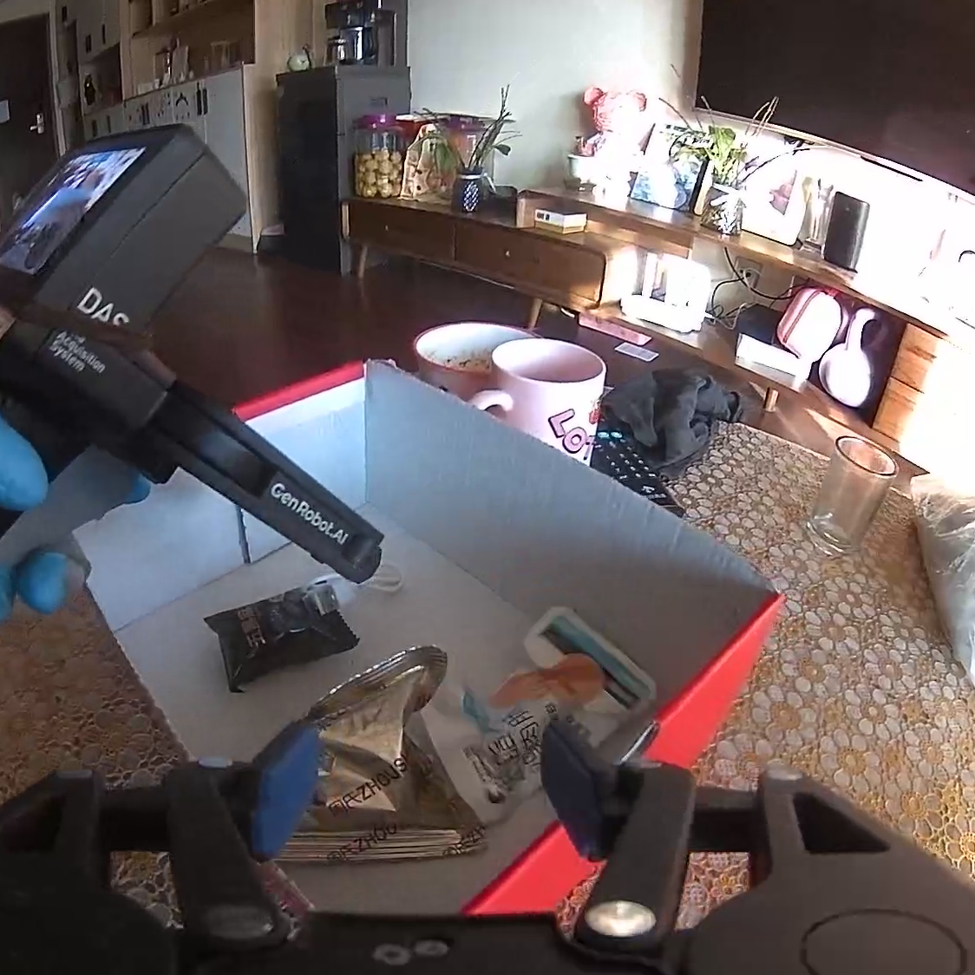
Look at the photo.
If the robot turns its camera a little to the left, does the black snack packet at column 283, row 638 move toward the middle of the view? Answer in JSON.
=> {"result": "yes"}
If a hand at the photo's centre retreats from the black snack packet at column 283, row 638, does it go right or left? Answer in JSON.
=> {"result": "right"}
